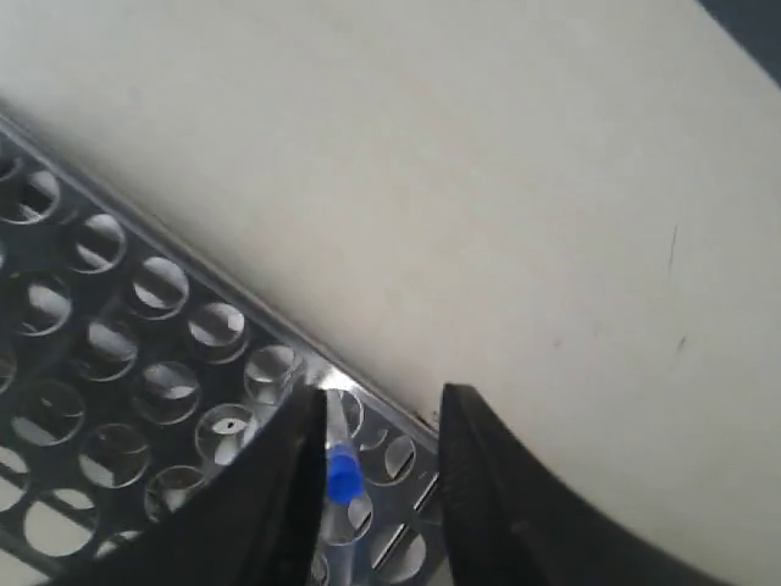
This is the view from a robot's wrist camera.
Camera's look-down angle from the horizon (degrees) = 74
